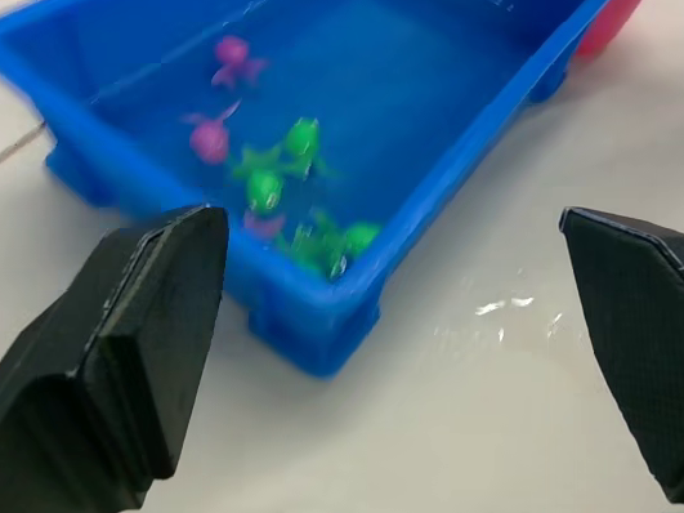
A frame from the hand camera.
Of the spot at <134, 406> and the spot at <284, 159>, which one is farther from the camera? the spot at <284, 159>
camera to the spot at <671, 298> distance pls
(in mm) approx. 65 millimetres
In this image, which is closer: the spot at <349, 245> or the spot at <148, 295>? the spot at <148, 295>
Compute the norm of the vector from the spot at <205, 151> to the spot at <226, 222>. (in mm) approx. 175 millimetres
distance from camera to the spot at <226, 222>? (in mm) approx. 101 millimetres
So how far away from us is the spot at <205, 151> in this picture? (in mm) approx. 263 millimetres
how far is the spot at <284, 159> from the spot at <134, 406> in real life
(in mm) approx. 213 millimetres
